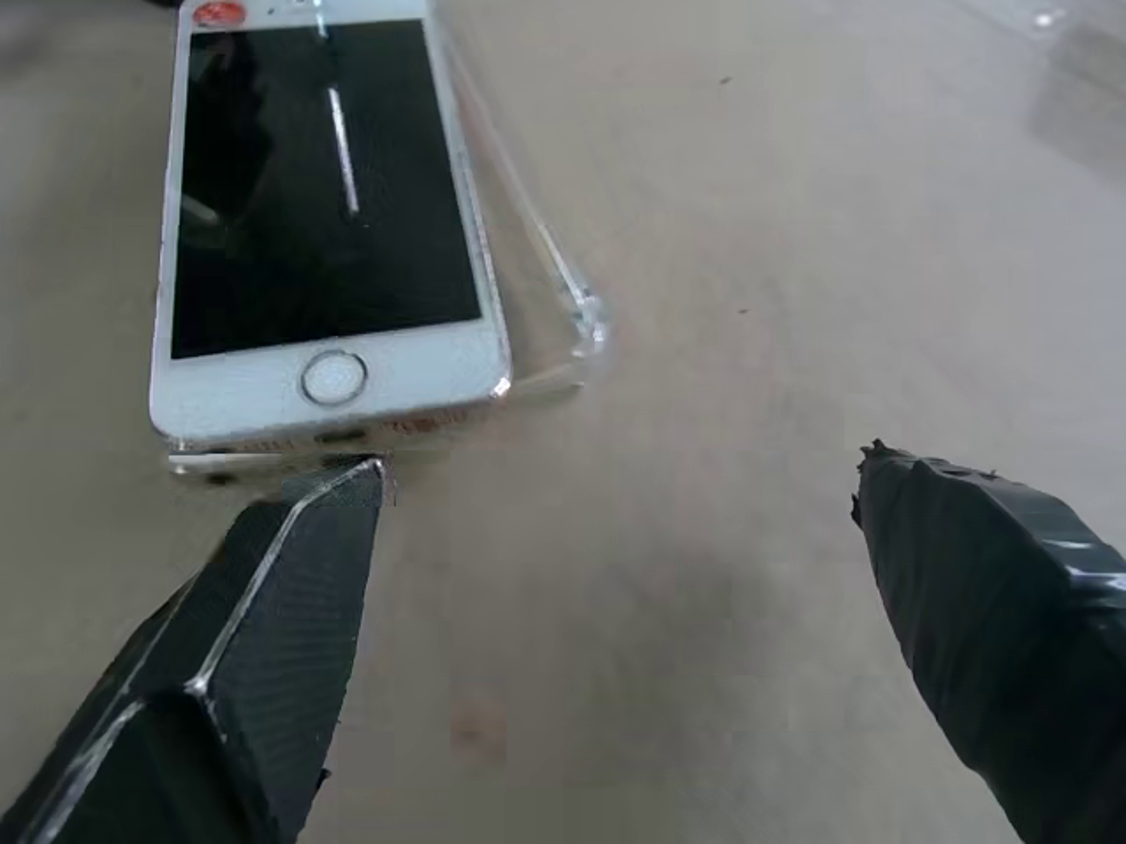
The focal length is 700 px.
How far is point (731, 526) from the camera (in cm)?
11.7
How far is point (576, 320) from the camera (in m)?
0.136
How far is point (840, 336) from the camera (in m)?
0.140
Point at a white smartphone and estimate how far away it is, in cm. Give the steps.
Pixel: (326, 299)
Edges: (164, 221), (481, 221)
Apparent span = 481 − 164 = 317 px
Real span ≈ 5.6 cm
Distance = focal length × real span / apparent span = 700 × 5.6 / 317 = 12.4 cm
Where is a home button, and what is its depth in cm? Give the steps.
Pixel: (335, 378)
Edges: (301, 378), (366, 378)
Apparent span = 366 − 301 = 65 px
Real span ≈ 1.0 cm
Distance = focal length × real span / apparent span = 700 × 1.0 / 65 = 10.8 cm
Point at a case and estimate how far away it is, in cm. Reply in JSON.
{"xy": [556, 320], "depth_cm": 13.5}
